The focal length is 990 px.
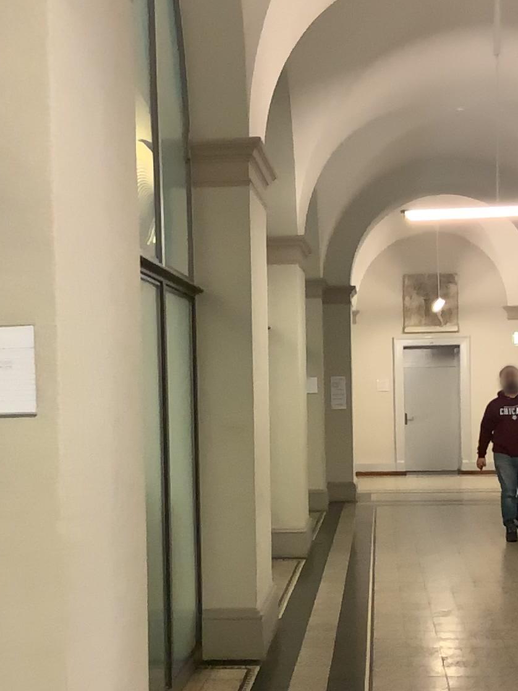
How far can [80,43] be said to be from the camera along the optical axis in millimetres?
2682

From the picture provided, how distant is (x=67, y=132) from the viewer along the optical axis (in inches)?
96.2

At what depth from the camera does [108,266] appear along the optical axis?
2860 millimetres

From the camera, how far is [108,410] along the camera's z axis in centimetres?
280

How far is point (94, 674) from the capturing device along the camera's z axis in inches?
102

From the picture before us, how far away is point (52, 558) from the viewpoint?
2.31 metres
